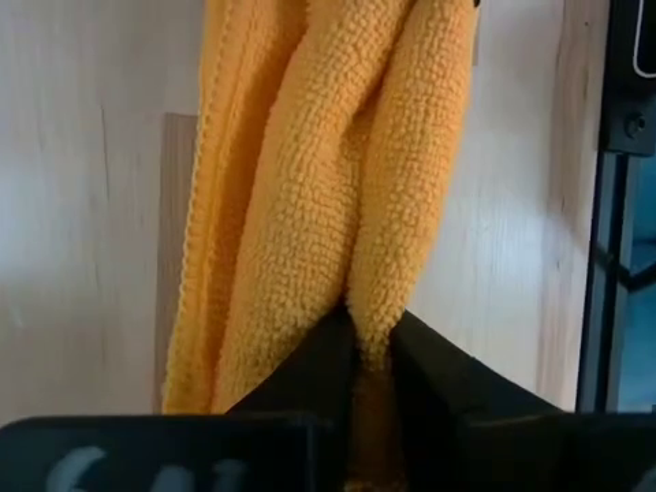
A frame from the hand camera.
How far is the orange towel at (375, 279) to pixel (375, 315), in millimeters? About 7 mm.
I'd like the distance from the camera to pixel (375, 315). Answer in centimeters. About 9.0 cm.
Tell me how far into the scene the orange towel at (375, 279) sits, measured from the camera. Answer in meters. About 0.092 m.
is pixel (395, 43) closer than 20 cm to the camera Yes.
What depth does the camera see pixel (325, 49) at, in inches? About 3.7 in.
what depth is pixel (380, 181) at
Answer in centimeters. About 9.6 cm.
